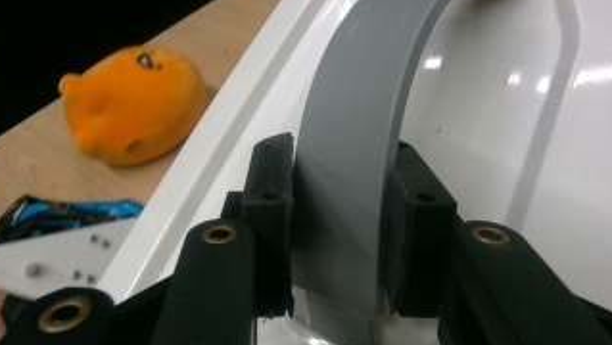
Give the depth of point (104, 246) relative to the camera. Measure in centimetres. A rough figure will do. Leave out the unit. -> 23
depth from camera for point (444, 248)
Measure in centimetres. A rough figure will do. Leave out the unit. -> 8
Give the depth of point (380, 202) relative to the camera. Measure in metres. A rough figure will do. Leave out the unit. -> 0.08
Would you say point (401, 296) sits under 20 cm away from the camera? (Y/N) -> Y.
